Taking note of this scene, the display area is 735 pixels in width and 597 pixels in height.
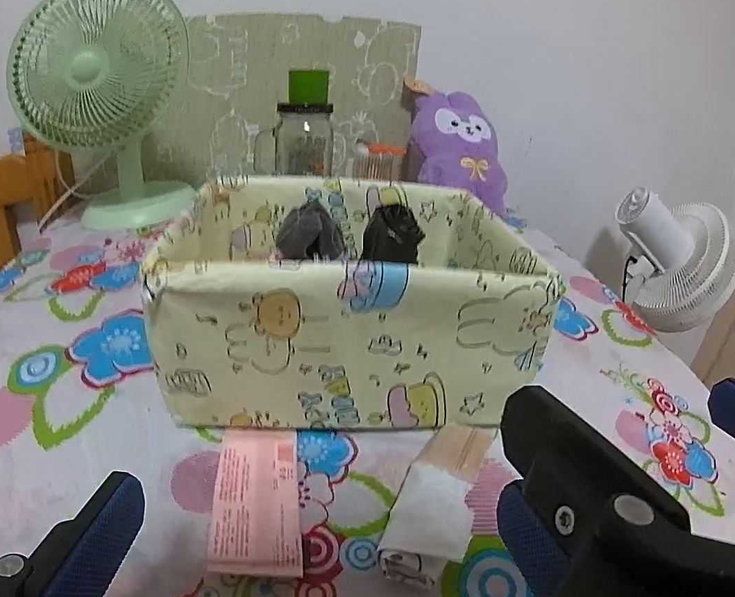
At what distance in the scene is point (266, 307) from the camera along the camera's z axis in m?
0.171

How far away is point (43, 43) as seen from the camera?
29.6 centimetres

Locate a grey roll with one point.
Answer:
[311,230]

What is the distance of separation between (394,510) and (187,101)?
0.634m

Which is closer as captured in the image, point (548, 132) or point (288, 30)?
point (288, 30)

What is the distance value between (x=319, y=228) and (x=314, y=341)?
0.095 metres

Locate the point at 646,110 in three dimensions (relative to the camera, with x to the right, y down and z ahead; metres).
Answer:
(0.605, -0.421, 0.709)

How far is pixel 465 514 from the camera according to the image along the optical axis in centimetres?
16.6

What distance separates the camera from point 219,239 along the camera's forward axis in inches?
11.25

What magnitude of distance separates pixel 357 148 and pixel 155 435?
51.7 centimetres

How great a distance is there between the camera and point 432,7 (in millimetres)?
569

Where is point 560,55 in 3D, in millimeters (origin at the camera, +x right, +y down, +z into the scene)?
(362, -453, 635)

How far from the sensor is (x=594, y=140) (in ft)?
2.394

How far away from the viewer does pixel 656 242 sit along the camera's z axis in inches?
25.83

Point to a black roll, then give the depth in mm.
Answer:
[392, 232], 243 mm

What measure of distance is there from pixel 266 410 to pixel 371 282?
0.086 m

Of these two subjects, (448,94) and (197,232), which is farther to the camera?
(448,94)

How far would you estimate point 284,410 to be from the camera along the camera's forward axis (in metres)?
0.205

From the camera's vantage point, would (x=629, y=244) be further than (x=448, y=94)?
Yes
